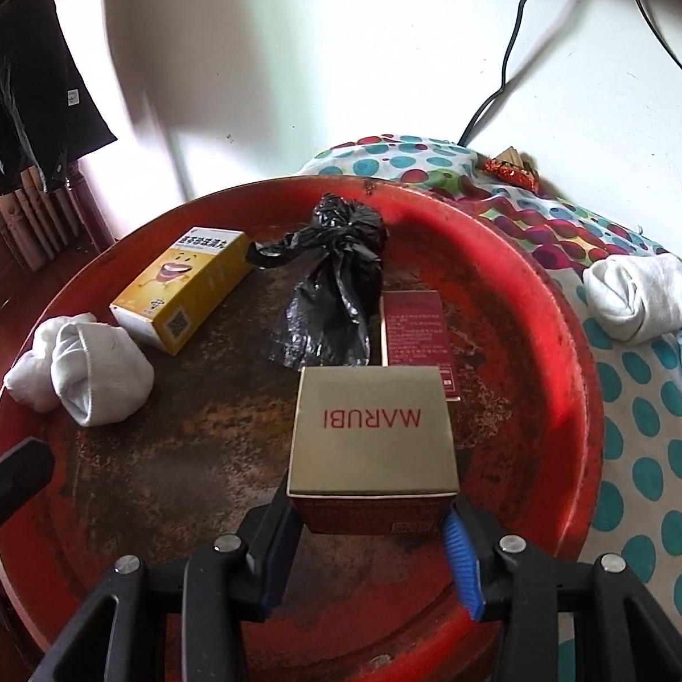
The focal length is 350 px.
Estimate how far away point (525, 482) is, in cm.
13.5
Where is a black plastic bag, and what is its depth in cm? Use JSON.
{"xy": [339, 287], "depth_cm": 16.0}
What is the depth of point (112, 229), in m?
1.264
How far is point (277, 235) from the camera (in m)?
0.248
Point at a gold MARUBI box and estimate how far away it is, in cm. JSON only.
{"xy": [373, 435], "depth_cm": 9.4}
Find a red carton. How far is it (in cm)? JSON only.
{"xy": [415, 332], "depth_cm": 14.6}
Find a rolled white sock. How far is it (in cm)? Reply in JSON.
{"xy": [637, 298], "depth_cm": 15.2}
